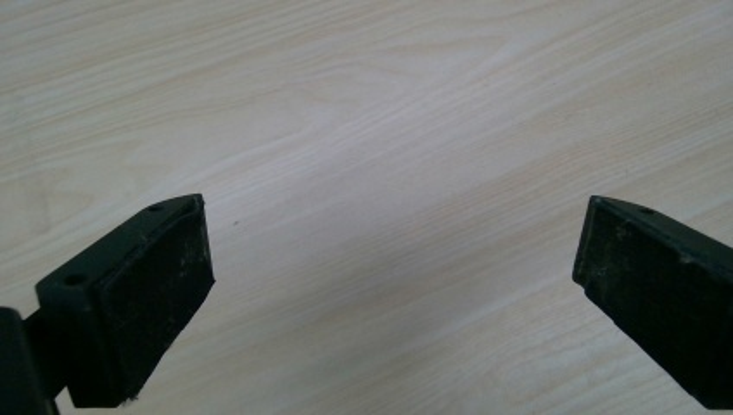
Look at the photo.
Q1. How much distance separates the camera from the surface at (258, 286)? I need it in meters. Leave out the unit.
A1. 0.180

Q2. Between the surface at (533, 217) and the surface at (242, 142), what's the distance? I need it in meters. Leave out the unit.
A2. 0.155

Q3. How far away does the surface at (533, 217) sit from the point where this was shot? I need it in meters. Leave out the unit.
A3. 0.186

